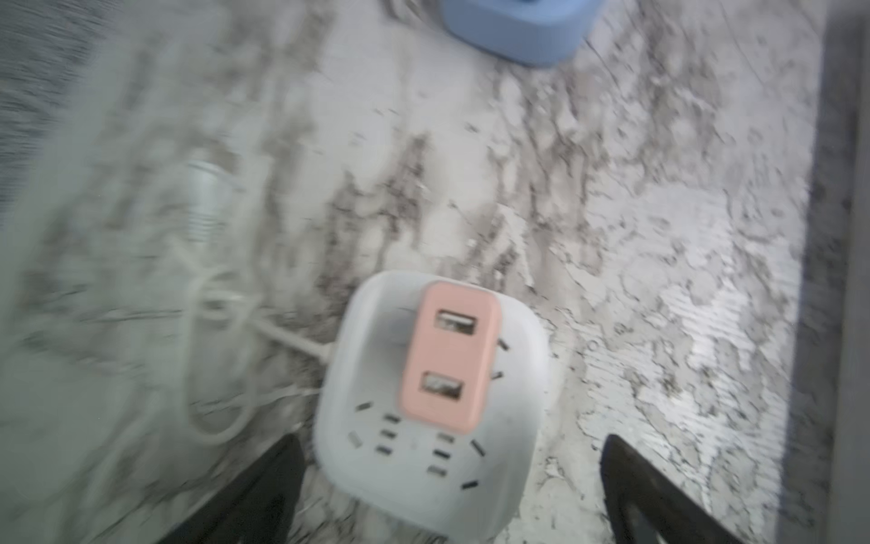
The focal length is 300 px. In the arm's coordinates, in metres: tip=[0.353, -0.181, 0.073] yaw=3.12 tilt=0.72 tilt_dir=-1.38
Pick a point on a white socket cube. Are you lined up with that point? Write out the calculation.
White socket cube: pixel (424, 475)
Spot straight below the gripper: (461, 428)
Error right in the picture: about -0.017 m
Error up in the picture: about -0.017 m
Picture right, in the arm's axes = (cos(yaw), sin(yaw)) = (cos(3.12), sin(3.12)) = (-1.000, 0.022)
Picture up, in the arm's axes = (-sin(yaw), cos(yaw)) = (-0.022, -1.000)
Move = error right * picture right + error up * picture up = -0.017 * (-1.000, 0.022) + (-0.017) * (-0.022, -1.000) = (0.017, 0.017) m
New position = tip + move = (0.353, -0.181) + (0.017, 0.017) = (0.370, -0.164) m
Distance to move = sqrt(0.017^2 + 0.017^2) = 0.024 m
Lined up (within 0.02 m)? 0.024 >= 0.02, so no
